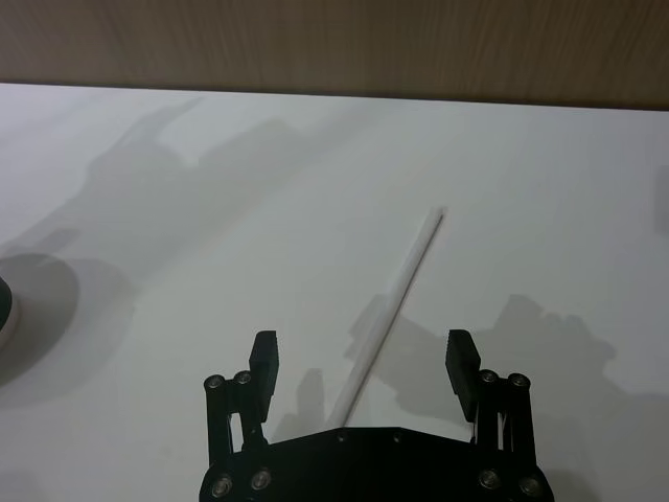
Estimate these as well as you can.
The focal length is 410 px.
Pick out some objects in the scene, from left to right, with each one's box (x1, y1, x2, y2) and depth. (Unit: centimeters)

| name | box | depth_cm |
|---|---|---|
| dark green cup | [0, 277, 18, 346] | 23.1 |
| white stick | [325, 207, 445, 430] | 20.1 |

